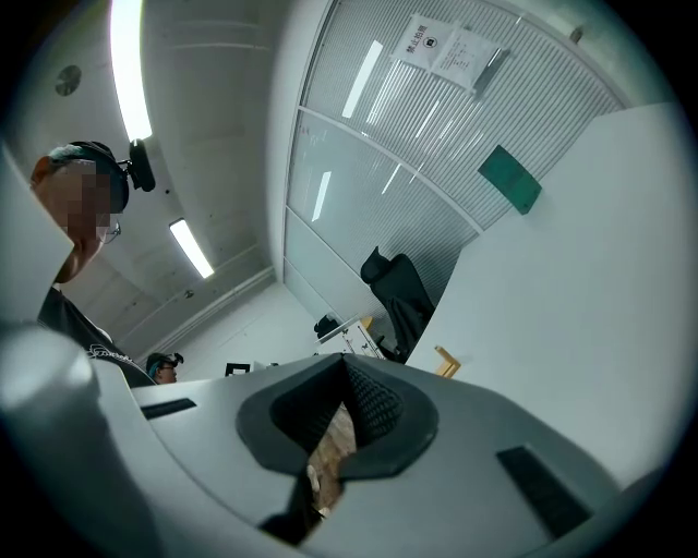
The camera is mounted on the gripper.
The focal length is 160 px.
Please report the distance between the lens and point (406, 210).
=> approx. 1.02 m
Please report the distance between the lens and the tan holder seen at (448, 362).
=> approx. 0.29 m
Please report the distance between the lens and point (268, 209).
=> approx. 2.21 m
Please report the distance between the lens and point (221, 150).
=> approx. 1.67 m
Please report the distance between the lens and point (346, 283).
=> approx. 1.96 m
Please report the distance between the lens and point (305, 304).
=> approx. 3.44 m
